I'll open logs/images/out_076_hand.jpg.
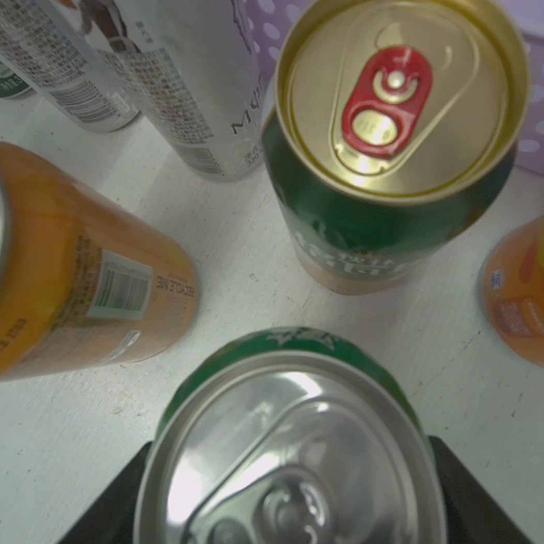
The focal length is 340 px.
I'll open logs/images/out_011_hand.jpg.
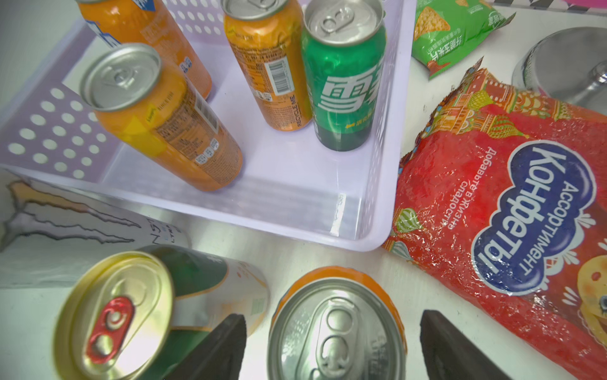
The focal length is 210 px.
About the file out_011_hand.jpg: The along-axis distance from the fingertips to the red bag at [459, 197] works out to 10 cm.
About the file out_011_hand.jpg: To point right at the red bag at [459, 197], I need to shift 11 cm to the right and 1 cm up.
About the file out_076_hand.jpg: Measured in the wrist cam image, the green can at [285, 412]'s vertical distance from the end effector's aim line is 3 cm up.
